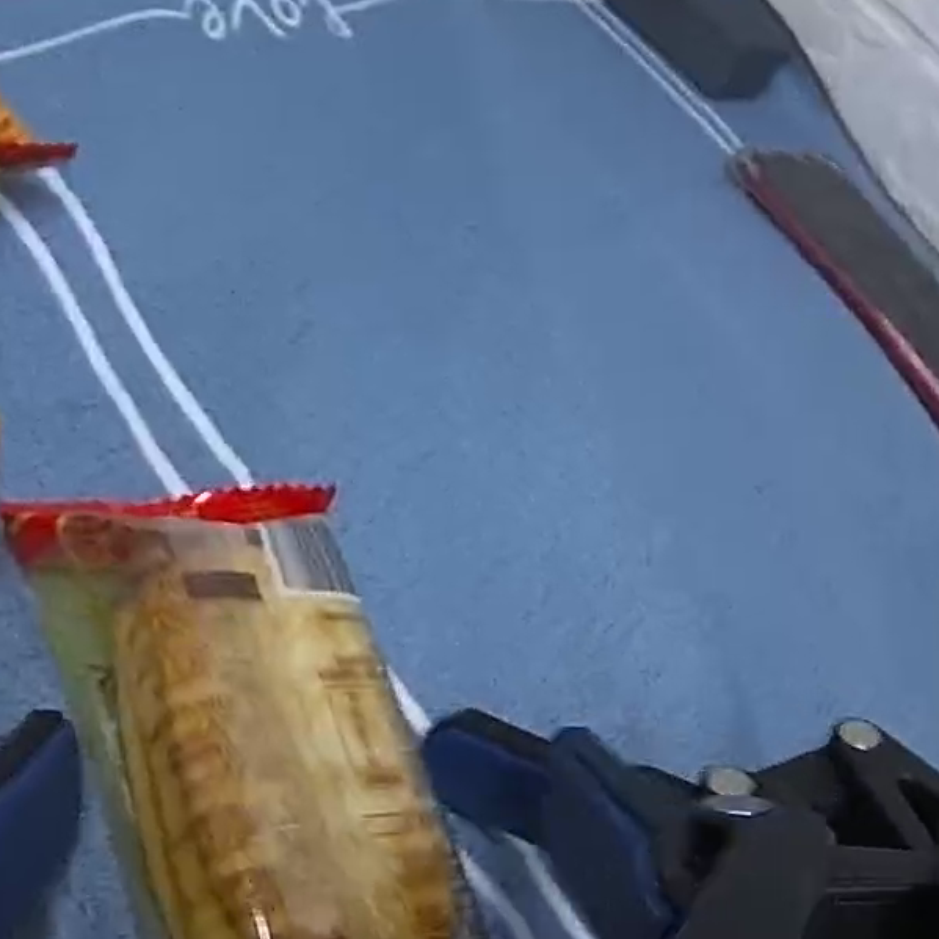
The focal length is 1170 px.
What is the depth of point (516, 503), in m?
0.240
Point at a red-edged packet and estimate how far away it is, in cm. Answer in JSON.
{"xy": [303, 909], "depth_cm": 12.8}
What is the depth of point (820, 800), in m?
0.167
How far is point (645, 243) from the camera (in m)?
0.335
